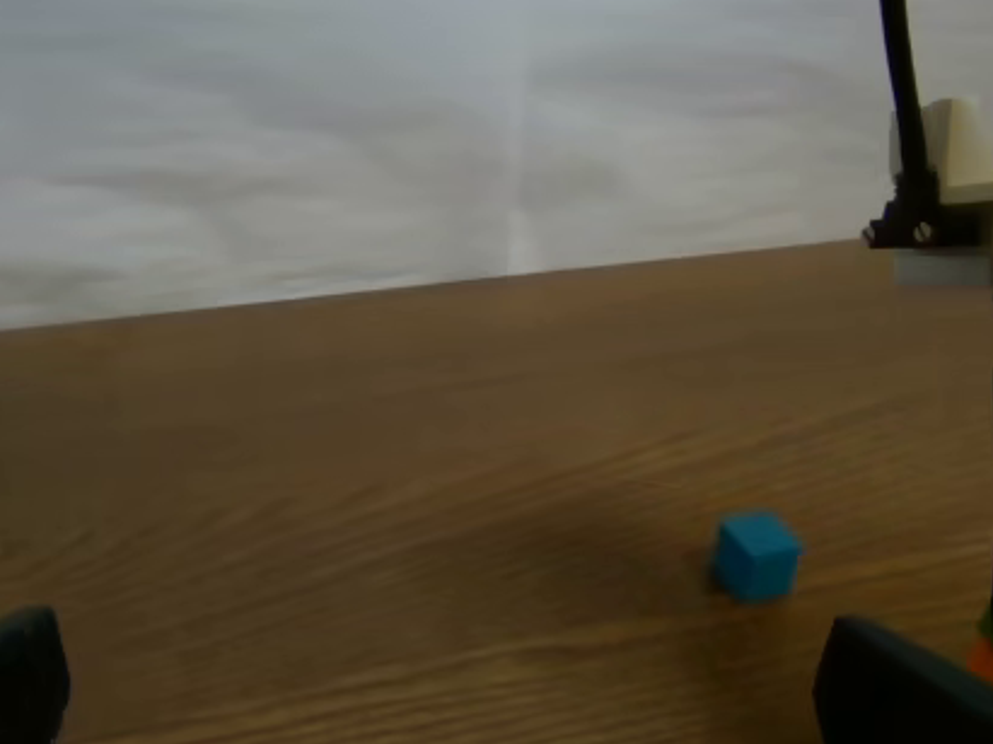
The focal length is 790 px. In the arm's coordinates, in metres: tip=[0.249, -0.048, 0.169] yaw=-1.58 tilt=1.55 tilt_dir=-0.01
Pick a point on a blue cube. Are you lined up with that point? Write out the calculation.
Blue cube: at (757, 554)
Spot straight below the gripper: below the image
Error right in the image ≈ 0.130 m
Error up in the image ≈ 0.204 m
Image right, in the arm's axes = (cos(yaw), sin(yaw)) = (cos(-1.58), sin(-1.58)) = (-0.009, -1.000)
Image up, in the arm's axes = (-sin(yaw), cos(yaw)) = (1.000, -0.009)
Move = error right × image right + error up × image up = 0.130 × (-0.009, -1.000) + 0.204 × (1.000, -0.009) = (0.203, -0.132) m
New position = tip + move = (0.249, -0.048) + (0.203, -0.132) = (0.452, -0.180) m
Length of the move = √(0.203² + (-0.132)²) = 0.242 m
Lined up (within 0.02 m)? 0.242 ≥ 0.02, so no
